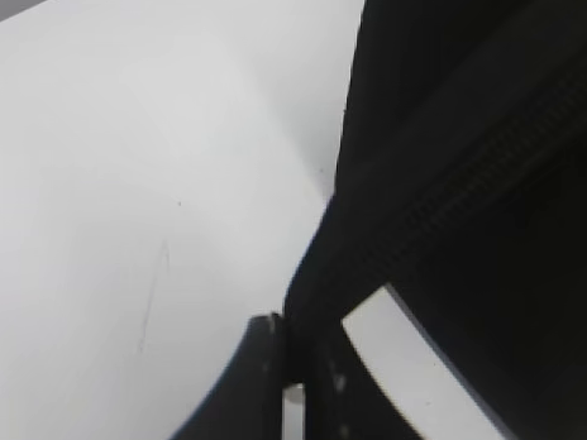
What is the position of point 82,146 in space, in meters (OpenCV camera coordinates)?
(-0.107, -0.038, 0.314)

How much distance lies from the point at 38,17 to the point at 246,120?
16.1 centimetres

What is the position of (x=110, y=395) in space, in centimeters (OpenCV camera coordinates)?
(-7.2, 6.9, 24.8)

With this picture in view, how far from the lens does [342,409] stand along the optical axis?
0.282 ft

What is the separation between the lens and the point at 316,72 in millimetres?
322

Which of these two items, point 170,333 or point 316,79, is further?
point 316,79

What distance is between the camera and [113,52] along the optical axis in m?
0.346

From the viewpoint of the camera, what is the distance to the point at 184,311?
26.1cm

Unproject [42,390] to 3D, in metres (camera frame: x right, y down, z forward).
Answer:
(-0.101, 0.068, 0.253)

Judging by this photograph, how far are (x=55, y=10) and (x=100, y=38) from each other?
0.045 metres

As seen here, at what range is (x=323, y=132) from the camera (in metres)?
0.304

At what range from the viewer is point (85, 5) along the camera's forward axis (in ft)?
1.214

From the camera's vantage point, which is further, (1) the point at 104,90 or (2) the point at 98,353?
(1) the point at 104,90

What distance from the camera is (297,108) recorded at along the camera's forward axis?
0.311m

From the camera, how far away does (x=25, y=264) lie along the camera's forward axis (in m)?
0.284

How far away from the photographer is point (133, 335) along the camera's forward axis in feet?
0.849

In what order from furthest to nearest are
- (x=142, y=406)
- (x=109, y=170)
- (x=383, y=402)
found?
(x=109, y=170), (x=142, y=406), (x=383, y=402)

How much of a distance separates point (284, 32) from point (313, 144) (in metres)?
0.078

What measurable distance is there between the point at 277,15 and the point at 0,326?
0.212m

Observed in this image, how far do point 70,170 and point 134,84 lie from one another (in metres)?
0.060

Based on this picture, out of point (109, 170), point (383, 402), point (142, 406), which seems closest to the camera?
point (383, 402)

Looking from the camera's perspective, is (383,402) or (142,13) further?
(142,13)

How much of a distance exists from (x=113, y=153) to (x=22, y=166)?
48mm
